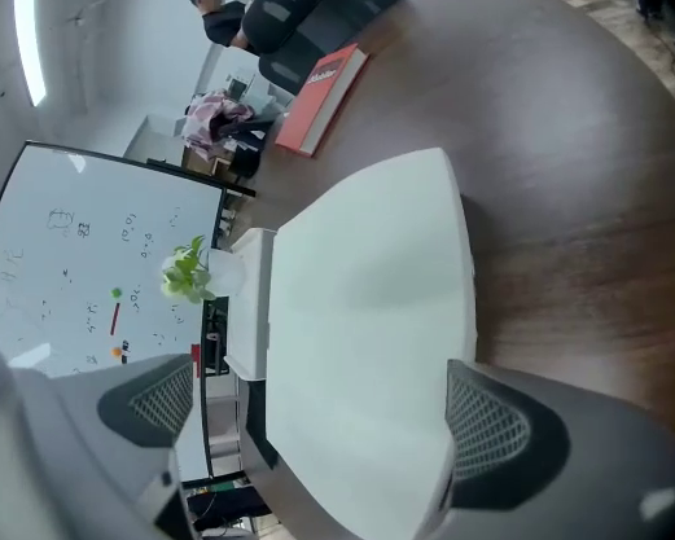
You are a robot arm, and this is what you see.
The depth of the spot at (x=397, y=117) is 22.6 cm.
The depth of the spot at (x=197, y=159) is 312.5 cm.
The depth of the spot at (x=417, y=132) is 20.2 cm.
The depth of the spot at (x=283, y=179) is 45.8 cm.
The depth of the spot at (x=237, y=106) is 63.1 cm.
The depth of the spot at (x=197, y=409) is 50.6 cm.
